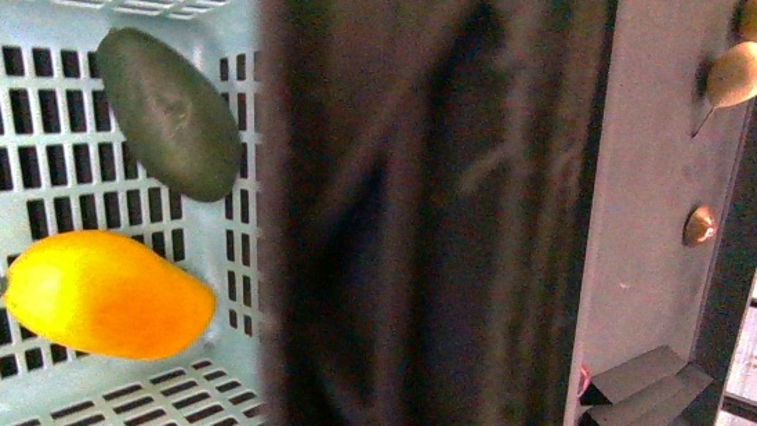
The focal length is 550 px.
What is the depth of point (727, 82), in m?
0.82
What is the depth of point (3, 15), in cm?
24.9
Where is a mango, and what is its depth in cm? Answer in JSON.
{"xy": [105, 295], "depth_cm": 26.5}
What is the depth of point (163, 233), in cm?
32.6
